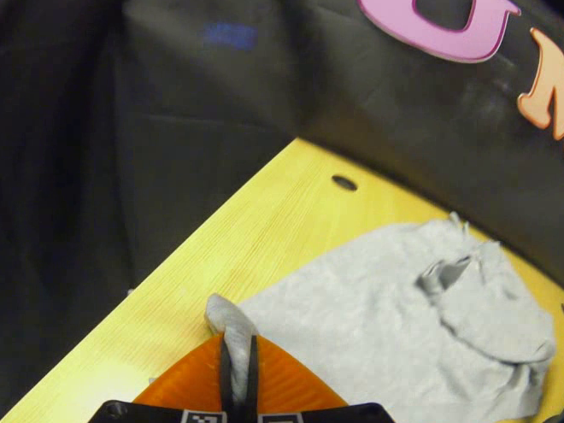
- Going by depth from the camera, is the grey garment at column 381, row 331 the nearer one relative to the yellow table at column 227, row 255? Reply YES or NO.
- YES
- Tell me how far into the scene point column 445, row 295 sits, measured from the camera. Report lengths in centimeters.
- I'd say 27.5 cm.
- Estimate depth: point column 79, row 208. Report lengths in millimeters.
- Close to 462 mm.
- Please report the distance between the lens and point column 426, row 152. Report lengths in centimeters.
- Approximately 52.1 cm.
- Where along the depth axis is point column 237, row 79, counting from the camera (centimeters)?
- Close to 48.1 cm.
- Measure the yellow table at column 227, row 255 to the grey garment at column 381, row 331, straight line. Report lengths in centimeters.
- Around 18.6 cm.
